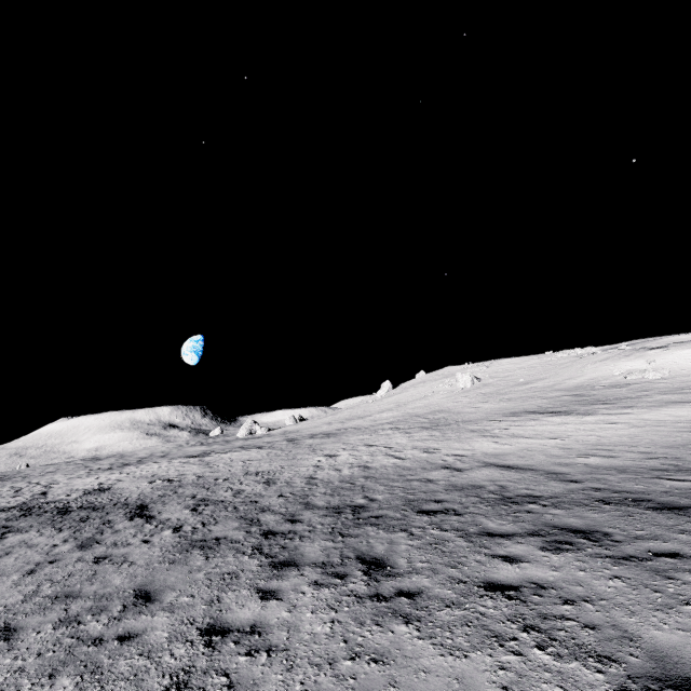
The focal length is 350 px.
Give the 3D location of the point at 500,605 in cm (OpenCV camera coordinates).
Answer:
(208, 349, 465)

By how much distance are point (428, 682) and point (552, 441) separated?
1596 cm

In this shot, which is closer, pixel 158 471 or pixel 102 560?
pixel 102 560

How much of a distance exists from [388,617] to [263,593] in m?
2.27

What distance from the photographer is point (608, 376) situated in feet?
107

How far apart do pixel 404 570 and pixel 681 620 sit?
3.56 metres

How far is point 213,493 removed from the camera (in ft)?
50.6

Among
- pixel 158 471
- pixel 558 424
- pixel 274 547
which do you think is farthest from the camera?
pixel 158 471

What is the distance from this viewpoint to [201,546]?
8.52 meters

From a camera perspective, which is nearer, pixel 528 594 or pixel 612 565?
pixel 528 594

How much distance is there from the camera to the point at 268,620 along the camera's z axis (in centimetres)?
496

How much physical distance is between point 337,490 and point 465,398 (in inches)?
1288

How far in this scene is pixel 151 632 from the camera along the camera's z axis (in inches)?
197

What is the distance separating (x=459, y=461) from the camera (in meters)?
15.2

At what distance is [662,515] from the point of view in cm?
703

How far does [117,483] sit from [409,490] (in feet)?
71.1

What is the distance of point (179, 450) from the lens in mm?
54438

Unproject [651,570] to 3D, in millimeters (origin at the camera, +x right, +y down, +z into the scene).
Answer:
(4475, 3291, 5051)

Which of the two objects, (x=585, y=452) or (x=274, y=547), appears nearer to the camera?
(x=274, y=547)

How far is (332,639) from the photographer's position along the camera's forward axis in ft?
14.3

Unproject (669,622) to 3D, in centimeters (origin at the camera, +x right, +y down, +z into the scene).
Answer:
(370, 315, 394)

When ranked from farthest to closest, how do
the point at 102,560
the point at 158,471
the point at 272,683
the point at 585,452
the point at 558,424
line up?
the point at 158,471 → the point at 558,424 → the point at 585,452 → the point at 102,560 → the point at 272,683

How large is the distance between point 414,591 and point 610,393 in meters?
28.9
